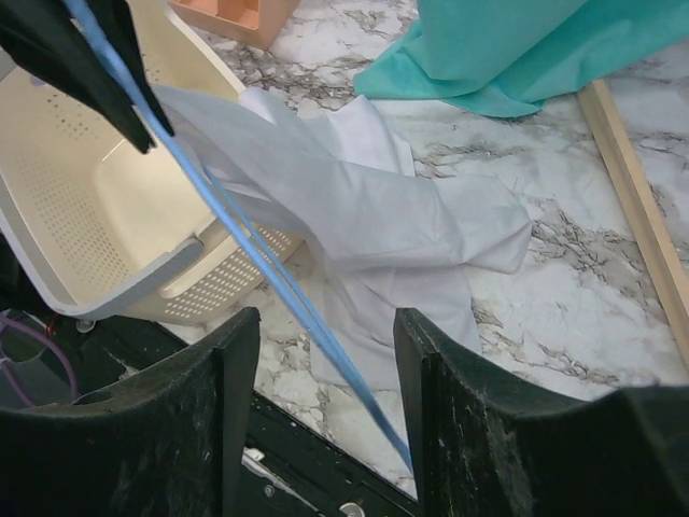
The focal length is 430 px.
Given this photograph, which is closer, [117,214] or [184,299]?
[184,299]

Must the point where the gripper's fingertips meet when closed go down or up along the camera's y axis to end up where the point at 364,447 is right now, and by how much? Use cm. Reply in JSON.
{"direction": "down", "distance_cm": 18.8}

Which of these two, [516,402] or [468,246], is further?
[468,246]

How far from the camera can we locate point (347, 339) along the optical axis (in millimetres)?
502

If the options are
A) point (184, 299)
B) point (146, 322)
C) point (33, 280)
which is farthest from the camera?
point (146, 322)

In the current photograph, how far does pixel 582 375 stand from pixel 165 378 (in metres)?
0.468

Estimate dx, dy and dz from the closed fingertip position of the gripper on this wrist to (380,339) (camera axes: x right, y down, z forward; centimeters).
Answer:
(4.6, 7.3, 34.1)

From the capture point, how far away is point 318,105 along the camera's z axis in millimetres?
609

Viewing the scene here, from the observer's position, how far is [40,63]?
0.171 metres

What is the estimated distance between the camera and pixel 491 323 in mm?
476

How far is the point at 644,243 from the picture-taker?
0.452 metres

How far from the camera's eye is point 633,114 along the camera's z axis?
1.680 ft

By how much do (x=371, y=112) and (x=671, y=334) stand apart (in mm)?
432

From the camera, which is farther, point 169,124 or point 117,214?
point 117,214

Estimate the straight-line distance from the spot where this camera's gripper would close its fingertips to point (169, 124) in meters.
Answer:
0.098

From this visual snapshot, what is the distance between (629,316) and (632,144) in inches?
8.22

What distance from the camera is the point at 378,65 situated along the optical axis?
1.935 feet

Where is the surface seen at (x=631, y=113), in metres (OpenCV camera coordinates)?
(0.349, -0.180, 0.513)

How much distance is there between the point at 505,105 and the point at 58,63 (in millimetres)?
490

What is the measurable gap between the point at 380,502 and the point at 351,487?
1.34 inches

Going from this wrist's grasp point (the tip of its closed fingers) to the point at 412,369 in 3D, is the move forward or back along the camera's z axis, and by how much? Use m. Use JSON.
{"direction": "back", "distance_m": 0.046}

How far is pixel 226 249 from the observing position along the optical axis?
41.8cm

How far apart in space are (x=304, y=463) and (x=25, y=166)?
0.482 metres

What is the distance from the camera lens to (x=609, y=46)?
47.0 centimetres

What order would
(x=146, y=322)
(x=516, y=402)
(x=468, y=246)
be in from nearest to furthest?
(x=516, y=402) → (x=468, y=246) → (x=146, y=322)

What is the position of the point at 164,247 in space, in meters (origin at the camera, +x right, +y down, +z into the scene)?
(-0.251, -0.018, 0.582)

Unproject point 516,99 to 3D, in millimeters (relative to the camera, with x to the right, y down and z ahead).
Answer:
(211, -200, 524)
